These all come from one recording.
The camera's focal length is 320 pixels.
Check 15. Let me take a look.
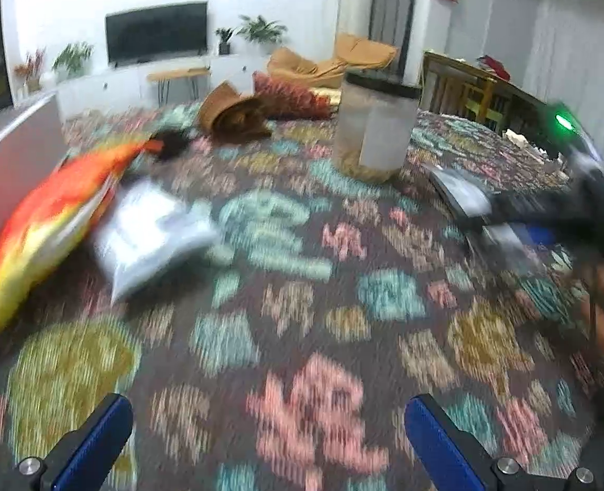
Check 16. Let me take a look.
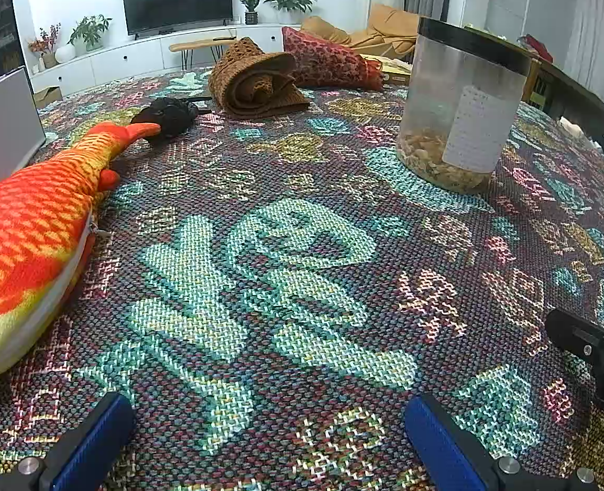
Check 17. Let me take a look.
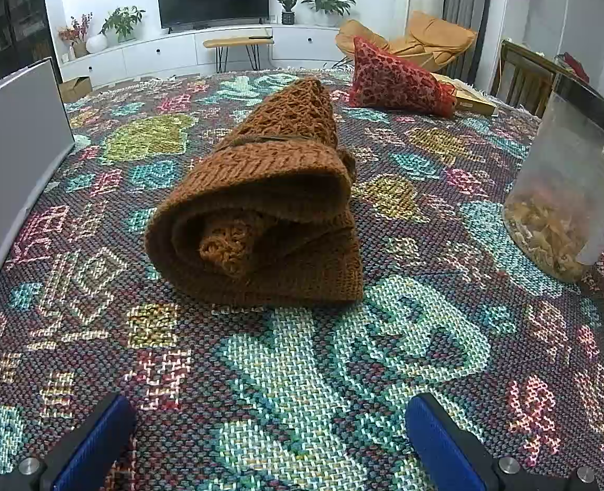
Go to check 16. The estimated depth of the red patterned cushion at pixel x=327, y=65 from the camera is 34 cm.
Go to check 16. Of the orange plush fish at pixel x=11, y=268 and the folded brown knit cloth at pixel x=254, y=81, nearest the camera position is the orange plush fish.
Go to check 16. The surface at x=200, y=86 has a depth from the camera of 36 cm.
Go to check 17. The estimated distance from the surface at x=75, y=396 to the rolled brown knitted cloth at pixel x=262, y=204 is 10 cm.
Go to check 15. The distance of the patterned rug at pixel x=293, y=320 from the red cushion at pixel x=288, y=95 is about 40 cm.
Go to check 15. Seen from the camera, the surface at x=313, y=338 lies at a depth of 18 cm.
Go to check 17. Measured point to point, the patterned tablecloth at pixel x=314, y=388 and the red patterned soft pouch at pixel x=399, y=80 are 31 cm apart.
